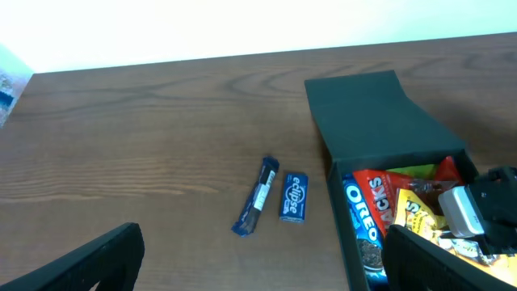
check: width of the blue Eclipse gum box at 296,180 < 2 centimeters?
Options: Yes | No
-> No
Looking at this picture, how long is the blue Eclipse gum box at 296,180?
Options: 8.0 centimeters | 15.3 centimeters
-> 8.0 centimeters
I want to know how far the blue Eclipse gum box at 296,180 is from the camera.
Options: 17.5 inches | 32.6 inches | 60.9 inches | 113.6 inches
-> 17.5 inches
